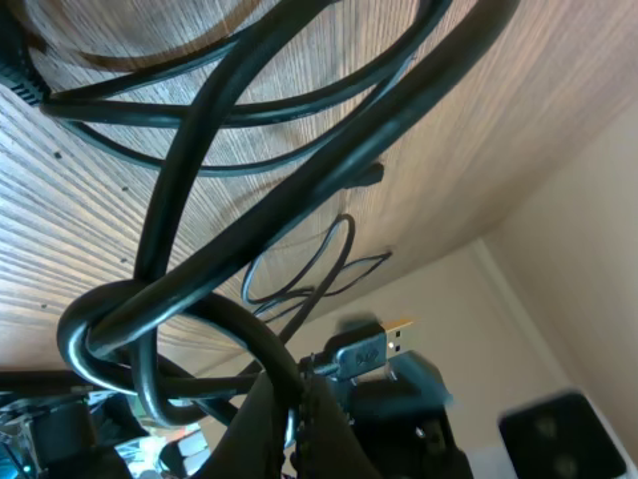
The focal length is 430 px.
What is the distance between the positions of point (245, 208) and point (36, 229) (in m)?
0.132

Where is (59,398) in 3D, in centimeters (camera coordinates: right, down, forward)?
(-27.4, 16.8, 43.6)

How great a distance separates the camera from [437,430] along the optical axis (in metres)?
0.219

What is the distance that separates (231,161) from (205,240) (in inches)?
3.88

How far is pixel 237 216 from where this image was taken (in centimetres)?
31.1

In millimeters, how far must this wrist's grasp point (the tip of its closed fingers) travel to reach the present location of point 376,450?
149

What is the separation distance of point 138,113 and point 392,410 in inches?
6.92

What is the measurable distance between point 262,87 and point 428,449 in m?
0.191

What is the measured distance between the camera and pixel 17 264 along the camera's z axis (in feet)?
0.767

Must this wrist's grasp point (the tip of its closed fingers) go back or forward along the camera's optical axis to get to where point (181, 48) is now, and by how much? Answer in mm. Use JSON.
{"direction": "forward", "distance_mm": 63}

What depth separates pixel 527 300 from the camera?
3.287 feet

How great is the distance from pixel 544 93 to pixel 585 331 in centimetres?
65.3

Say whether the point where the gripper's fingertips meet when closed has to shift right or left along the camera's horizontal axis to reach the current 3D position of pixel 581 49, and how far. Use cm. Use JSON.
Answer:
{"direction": "right", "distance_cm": 20.1}

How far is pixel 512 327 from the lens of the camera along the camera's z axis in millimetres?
1017

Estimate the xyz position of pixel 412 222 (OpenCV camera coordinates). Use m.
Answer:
(0.123, -0.022, 0.581)

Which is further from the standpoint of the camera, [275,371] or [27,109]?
[27,109]

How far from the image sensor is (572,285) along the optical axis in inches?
32.22

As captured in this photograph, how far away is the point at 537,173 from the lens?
2.134 feet

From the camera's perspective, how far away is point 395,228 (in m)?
0.561

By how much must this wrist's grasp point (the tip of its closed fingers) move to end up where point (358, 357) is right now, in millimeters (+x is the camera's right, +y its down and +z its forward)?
(23, 16, 90)

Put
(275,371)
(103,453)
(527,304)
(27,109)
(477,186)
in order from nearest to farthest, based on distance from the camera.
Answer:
(275,371)
(27,109)
(103,453)
(477,186)
(527,304)

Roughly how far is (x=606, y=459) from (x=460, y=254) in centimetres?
91.2

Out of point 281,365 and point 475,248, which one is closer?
point 281,365

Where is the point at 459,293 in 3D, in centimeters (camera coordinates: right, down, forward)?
(32.7, 12.6, 102.9)

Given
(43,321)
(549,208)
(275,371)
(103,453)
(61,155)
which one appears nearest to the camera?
(275,371)

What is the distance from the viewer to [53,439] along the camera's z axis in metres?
0.438
